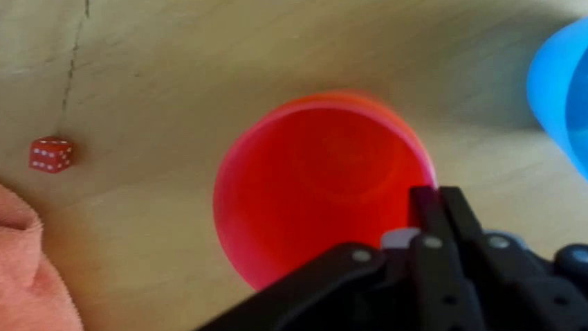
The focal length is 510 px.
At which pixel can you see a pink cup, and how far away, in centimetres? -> x=317, y=193, 25.7 cm
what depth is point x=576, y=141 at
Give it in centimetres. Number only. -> 24.9
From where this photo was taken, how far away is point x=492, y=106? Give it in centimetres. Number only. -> 25.6
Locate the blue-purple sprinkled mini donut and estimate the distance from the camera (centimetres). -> Can't see any blue-purple sprinkled mini donut.
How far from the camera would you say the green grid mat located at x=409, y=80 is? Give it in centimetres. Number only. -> Can't see any green grid mat.
